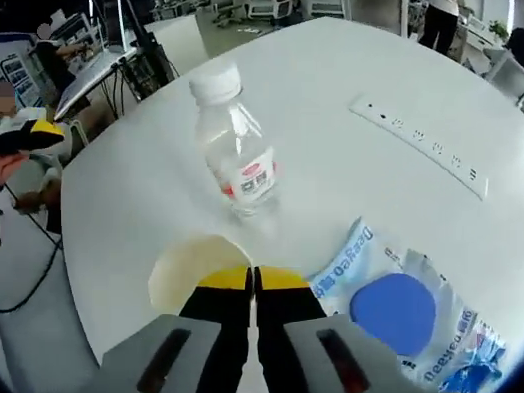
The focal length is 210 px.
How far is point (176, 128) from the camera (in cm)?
38.7
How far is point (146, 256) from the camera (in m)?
0.24
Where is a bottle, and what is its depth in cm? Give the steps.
Pixel: (238, 153)
Edges: (203, 152), (259, 127)
Size in the image = √((259 − 203)² + (152 − 127)²) = 61 px
Actual size ≈ 4.5 cm
Distance = focal length × actual size / size in the image = 210 × 4.5 / 61 = 15.5 cm
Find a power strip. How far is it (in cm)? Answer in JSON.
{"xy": [362, 107], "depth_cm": 32.2}
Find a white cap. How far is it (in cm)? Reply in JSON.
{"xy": [215, 83], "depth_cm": 11.5}
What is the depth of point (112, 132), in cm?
45.3
